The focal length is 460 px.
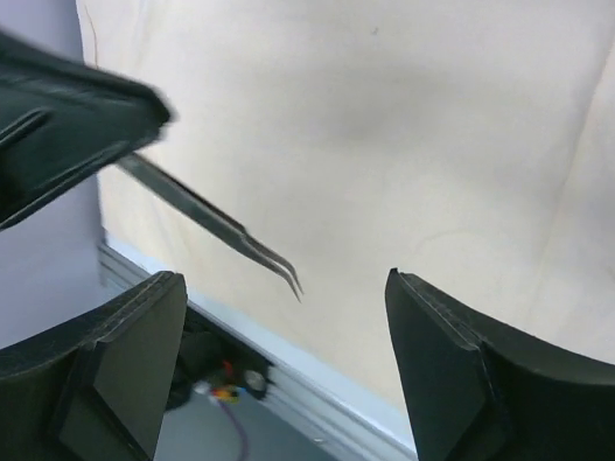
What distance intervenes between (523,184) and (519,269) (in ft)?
0.203

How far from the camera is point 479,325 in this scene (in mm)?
98

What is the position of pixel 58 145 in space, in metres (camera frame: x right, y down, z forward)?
(-0.081, -0.028, 0.144)

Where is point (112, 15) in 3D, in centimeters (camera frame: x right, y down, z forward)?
(-23.5, -25.9, 53.2)

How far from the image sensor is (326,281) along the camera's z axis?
458mm

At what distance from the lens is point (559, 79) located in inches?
11.07

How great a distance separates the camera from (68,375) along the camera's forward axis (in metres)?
0.071

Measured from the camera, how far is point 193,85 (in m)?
0.485

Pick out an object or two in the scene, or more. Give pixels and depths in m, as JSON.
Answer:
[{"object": "thin curved-tip metal tweezers", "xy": [207, 214], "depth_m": 0.168}]

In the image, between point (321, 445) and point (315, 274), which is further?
point (321, 445)

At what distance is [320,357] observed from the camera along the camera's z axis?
50.1 centimetres

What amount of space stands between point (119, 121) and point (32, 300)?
71.6cm

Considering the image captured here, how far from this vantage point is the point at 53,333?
89mm

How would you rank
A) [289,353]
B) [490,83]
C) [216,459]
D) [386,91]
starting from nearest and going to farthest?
[490,83] < [386,91] < [289,353] < [216,459]

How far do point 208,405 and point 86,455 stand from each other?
66.5 centimetres

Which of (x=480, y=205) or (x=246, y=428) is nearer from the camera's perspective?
(x=480, y=205)

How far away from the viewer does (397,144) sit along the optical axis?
14.20 inches

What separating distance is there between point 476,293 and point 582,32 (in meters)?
0.190
